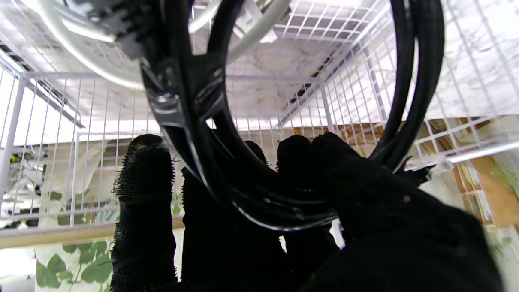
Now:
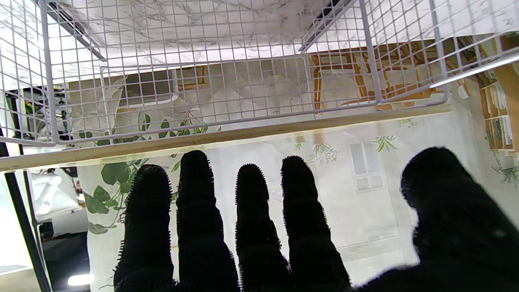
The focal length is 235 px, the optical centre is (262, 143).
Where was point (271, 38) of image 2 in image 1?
[249, 115]
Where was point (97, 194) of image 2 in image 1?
[52, 264]
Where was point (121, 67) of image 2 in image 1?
[101, 133]
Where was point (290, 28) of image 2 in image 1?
[267, 108]
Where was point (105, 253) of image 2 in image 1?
out of view
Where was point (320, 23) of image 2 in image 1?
[293, 105]
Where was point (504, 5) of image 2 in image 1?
[455, 97]
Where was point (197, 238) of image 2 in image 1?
on the gripper
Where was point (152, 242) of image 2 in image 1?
on the gripper
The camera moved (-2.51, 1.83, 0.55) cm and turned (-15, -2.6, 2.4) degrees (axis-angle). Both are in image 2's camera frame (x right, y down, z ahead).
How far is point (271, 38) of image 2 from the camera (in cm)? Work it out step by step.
Same point in image 1: (249, 115)
Lens distortion: small
Without the rotation = (249, 115) rotated by (15, 2.6, -2.4) degrees = (257, 50)
Parallax in x = 257 − 271 = -14 px
Pixels from centre = 257 − 262 = -5 px
Depth = (focal length × move right − pixels from centre × move ahead) ÷ parallax = (235 × (-2.51) − (-5) × 0.55) ÷ (-14) = (-589.85 − (-2.75)) ÷ (-14) = -587.1 ÷ (-14) = 41.9 cm
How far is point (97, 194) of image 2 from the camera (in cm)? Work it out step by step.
Same point in image 1: (52, 264)
Lens distortion: small
Without the rotation = (52, 264) rotated by (15, 2.6, -2.4) degrees = (92, 198)
Parallax in x = 92 − 97 = -5 px, too small to triangulate
Depth by eye ≈ 65.2 cm
